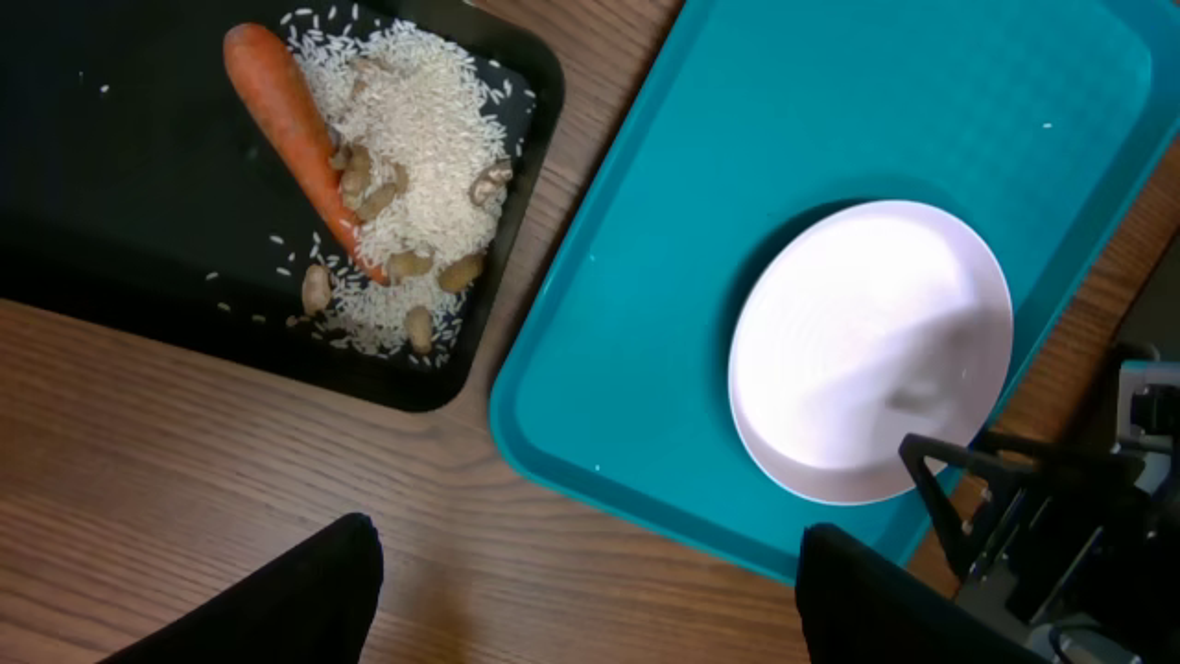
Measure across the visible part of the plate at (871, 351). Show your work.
Real size ≈ 18.8 cm
Edges: (745, 446), (992, 255)
Apparent size = √((992 − 745)² + (446 − 255)²) = 312 px
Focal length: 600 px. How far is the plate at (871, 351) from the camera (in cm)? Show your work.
Depth = focal length × real size / apparent size = 600 × 18.8 / 312 = 36.2 cm
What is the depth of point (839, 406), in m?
0.375
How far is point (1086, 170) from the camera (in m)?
0.371
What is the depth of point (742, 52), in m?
0.319
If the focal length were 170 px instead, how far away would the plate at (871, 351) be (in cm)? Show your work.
Depth = focal length × real size / apparent size = 170 × 18.8 / 312 = 10.2 cm
